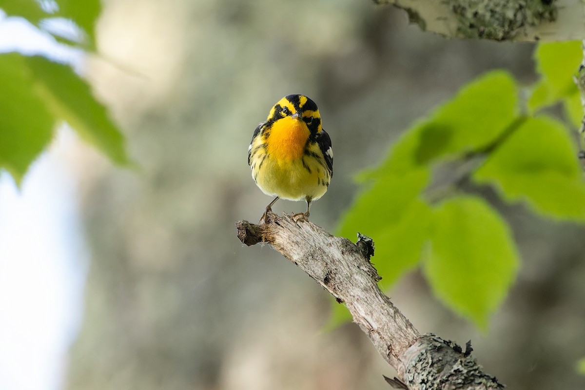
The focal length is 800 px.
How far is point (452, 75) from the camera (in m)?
0.681
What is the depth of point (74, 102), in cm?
37.2
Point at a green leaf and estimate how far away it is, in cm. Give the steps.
Location: (458, 125)
Edges: (369, 176), (516, 87)
Span in pixels = √((516 - 369)² + (176 - 87)²) = 172 px
True span ≈ 9.5 cm
Distance = focal length · true span / span in pixels = 800 · 9.5 / 172 = 44.2 cm
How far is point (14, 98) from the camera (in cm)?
37.4
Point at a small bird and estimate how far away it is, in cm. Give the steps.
Location: (291, 153)
Edges: (291, 94), (296, 221)
Span in pixels = √((296 - 291)² + (221 - 94)²) = 127 px
True span ≈ 8.7 cm
Distance = focal length · true span / span in pixels = 800 · 8.7 / 127 = 54.8 cm
